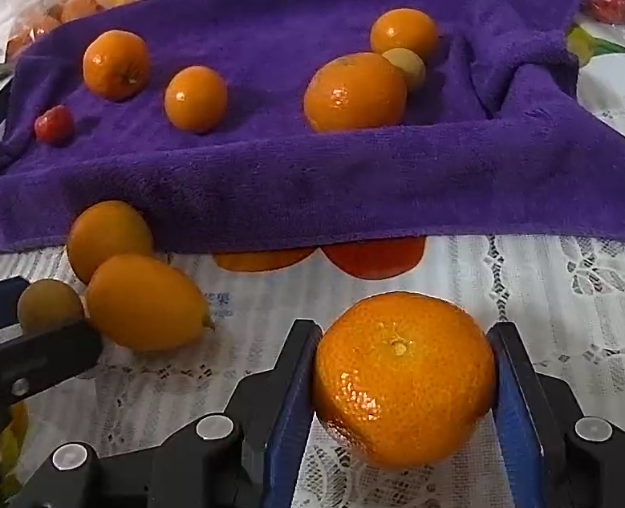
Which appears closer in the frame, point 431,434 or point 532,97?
point 431,434

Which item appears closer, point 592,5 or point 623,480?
point 623,480

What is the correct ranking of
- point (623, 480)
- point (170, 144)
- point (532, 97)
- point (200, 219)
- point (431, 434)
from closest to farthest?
point (623, 480) → point (431, 434) → point (532, 97) → point (200, 219) → point (170, 144)

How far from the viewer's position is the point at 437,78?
218 mm

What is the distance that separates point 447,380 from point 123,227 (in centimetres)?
12.7

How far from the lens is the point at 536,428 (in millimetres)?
74

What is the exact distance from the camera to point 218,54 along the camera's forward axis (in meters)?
0.295

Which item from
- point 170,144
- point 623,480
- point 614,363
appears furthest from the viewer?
point 170,144

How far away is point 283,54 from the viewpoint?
0.901 feet

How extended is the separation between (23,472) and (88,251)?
3.32 inches

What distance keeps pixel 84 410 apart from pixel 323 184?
0.115m

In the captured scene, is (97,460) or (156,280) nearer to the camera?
(97,460)

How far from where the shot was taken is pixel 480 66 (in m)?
0.191

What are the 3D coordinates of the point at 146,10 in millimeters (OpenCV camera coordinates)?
(-131, -175, 323)

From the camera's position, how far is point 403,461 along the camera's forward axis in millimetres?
94

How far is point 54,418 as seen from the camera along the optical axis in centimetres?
15.4

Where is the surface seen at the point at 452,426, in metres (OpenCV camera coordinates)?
(0.026, 0.035, 0.091)

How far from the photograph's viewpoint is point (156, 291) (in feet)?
0.488

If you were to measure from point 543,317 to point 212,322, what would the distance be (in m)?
0.107

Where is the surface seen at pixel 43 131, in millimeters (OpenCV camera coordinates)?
(-162, -66, 255)

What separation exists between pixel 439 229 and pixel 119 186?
11.9cm

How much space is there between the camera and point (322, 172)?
15.9 centimetres

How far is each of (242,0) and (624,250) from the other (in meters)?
0.288
